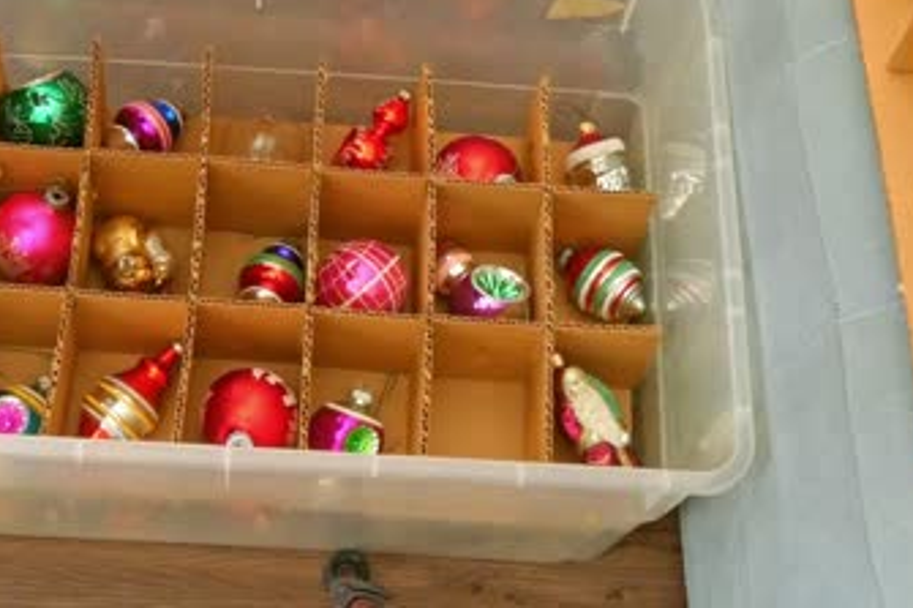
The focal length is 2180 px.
**Depth to the cardboard divider grid seen at (238,216), please. Round it.**
1.5 m.

**Checking: how far is the red glass ornament seen at (129,399) from my camera right now? Round it.**
About 1.4 m from the camera.

**How far does the striped ornament seen at (363,279) lie from the point of view of this shot? Round it.**
It's about 1.4 m away.

**What distance separates the clear plastic storage box seen at (246,186) from the camera? Round it.**
I'd say 1.5 m.

